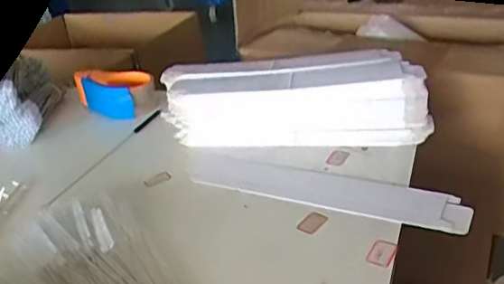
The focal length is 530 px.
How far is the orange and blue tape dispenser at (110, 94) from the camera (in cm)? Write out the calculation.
Edge pixels: (77, 94), (155, 95)
Physical size: about 14.0 cm
Size in pixels = sqrt((155 - 77)^2 + (95 - 94)^2) = 78 px
Depth = focal length * physical size / size in pixels = 530 * 14.0 / 78 = 95.1 cm
